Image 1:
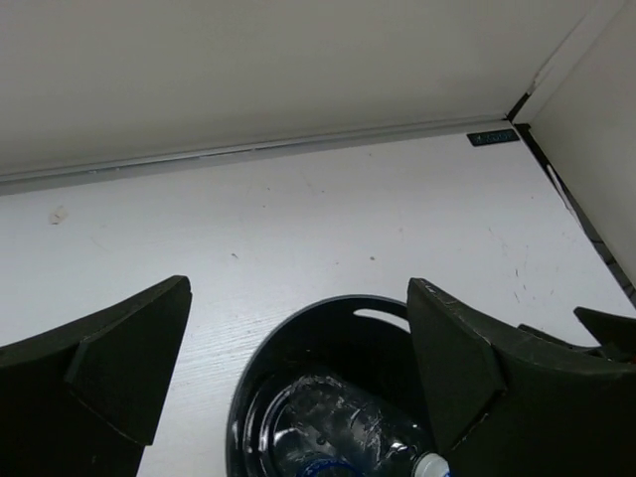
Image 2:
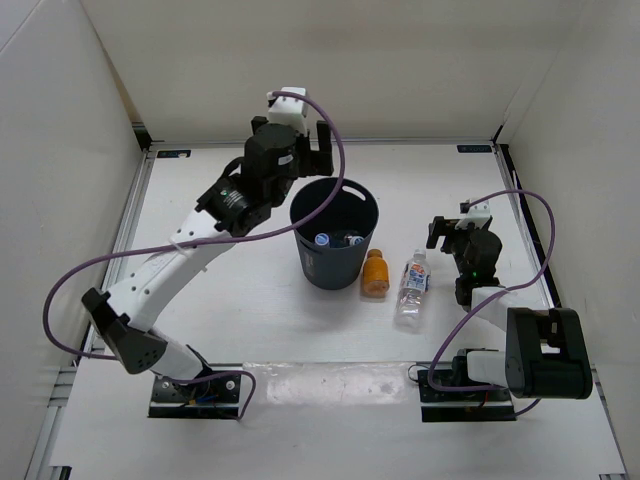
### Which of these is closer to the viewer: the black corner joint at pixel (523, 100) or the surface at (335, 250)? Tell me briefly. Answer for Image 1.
The surface at (335, 250), by the look of it.

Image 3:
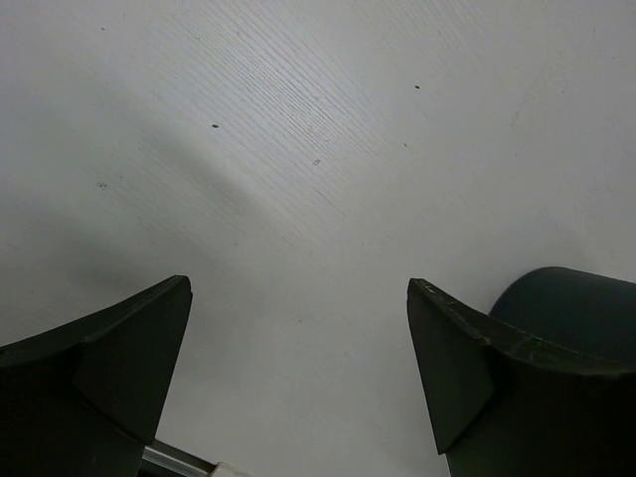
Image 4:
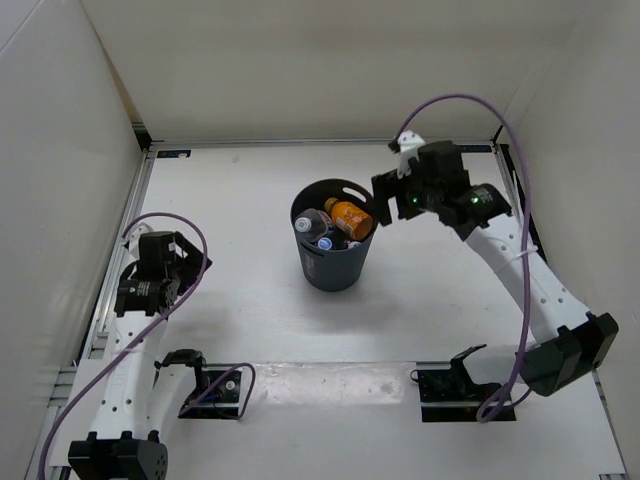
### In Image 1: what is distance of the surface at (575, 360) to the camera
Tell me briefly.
It's roughly 7.2 cm from the lens.

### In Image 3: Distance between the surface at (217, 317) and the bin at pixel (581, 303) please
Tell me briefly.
About 28.5 cm.

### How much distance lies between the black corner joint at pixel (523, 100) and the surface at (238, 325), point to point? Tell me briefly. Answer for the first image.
About 70.9 cm.

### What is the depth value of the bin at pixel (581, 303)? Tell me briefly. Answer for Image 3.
30.8 cm, roughly.

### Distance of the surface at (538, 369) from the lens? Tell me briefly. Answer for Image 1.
The camera is 6.4 cm from the surface at (538, 369).

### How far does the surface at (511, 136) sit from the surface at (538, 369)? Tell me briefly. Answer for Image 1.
They're about 81.8 cm apart.

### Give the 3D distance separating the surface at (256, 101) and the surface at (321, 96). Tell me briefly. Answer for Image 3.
Looks like 4.7 cm.

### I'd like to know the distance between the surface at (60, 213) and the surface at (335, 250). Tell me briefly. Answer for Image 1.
Looks like 41.2 cm.

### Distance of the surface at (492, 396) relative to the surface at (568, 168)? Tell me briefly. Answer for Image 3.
About 37.3 cm.

